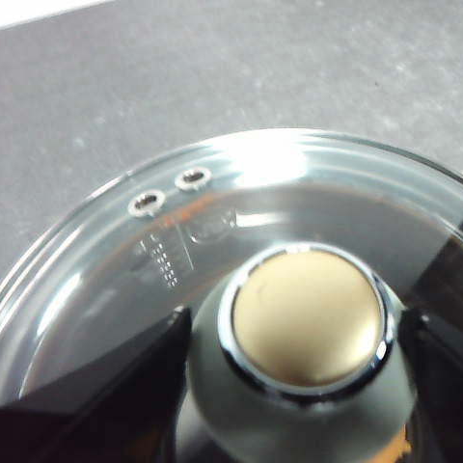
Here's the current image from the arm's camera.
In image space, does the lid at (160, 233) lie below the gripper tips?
No.
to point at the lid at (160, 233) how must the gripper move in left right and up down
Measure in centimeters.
Left by 6.3 centimetres; up by 0.1 centimetres.
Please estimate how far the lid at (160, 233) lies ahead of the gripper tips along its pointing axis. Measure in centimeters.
7.3 centimetres.
